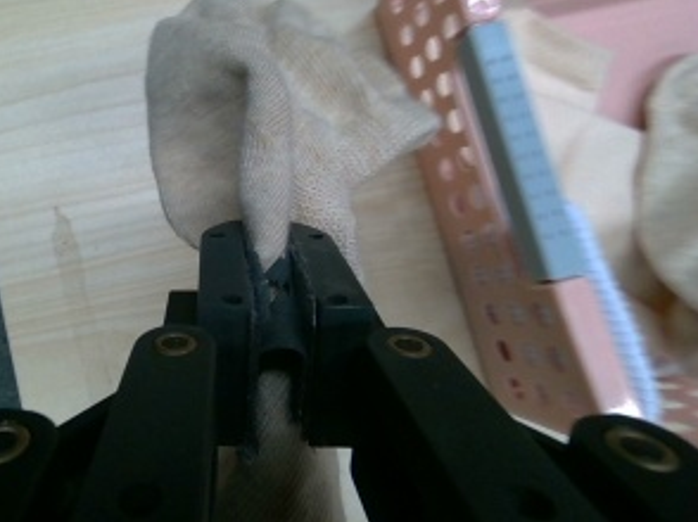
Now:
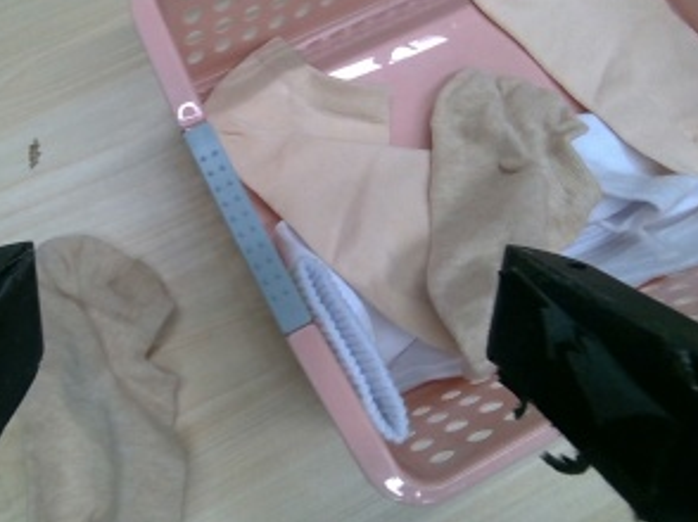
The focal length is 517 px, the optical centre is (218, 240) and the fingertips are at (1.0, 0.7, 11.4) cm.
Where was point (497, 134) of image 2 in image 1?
out of view
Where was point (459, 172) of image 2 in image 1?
[674, 161]
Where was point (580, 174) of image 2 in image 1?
out of view
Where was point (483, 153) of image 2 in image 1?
out of view
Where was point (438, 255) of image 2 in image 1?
[657, 242]
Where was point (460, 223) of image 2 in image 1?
[678, 214]
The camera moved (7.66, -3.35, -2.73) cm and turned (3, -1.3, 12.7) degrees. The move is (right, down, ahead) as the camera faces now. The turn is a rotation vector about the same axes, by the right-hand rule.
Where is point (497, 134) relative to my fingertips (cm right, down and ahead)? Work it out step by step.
In image 1: out of view, so can't triangulate
Depth ≈ 24.7 cm
Right of the camera = (x − centre x) × depth ÷ focal length = (497 − 218) × 24.7 ÷ 517 = 13.3 cm
Down from the camera = (y − centre y) × depth ÷ focal length = (134 − 240) × 24.7 ÷ 517 = -5.1 cm
From the fingertips = (right, down, depth) − fingertips = (13.3, -5.1, 24.7) − (1.0, 0.7, 11.4) = (12.3, -5.8, 13.3) cm
Between the fingers? no
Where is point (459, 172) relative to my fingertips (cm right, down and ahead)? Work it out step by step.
In image 1: (674, 161)
Lens distortion: small
Corrected for the turn = (674, 161) rotated by (-3, 1.3, -12.7) degrees = (664, 87)
Parallax in x = 664 − 459 = 205 px
Pixels from centre = 664 − 218 = 446 px
Depth = (focal length × move right − pixels from centre × move ahead) ÷ parallax = (517 × 7.66 − 446 × (-2.73)) ÷ 205 = (3960.22 − (-1217.58)) ÷ 205 = 5177.8 ÷ 205 = 25.3 cm
Right of the camera = (x − centre x) × depth ÷ focal length = (459 − 218) × 25.3 ÷ 517 = 11.8 cm
Down from the camera = (y − centre y) × depth ÷ focal length = (172 − 240) × 25.3 ÷ 517 = -3.3 cm
From the fingertips = (right, down, depth) − fingertips = (11.8, -3.3, 25.3) − (1.0, 0.7, 11.4) = (10.8, -4.0, 13.9) cm
Between the fingers? no
